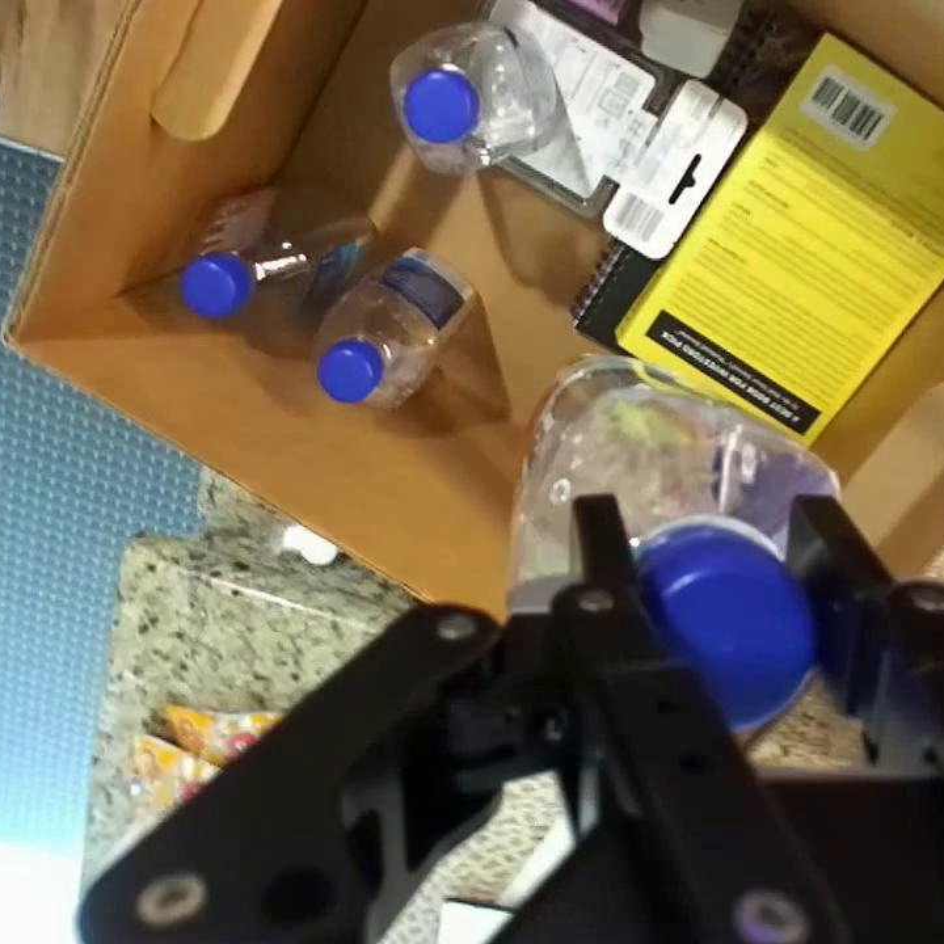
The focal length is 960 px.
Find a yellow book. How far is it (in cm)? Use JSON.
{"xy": [863, 192], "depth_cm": 54.8}
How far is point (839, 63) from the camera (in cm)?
52.4
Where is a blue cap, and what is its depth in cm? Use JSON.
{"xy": [723, 594], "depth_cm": 14.7}
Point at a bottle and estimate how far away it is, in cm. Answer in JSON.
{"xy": [396, 316], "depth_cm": 51.8}
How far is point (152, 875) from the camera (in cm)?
8.1
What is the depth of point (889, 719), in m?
0.125
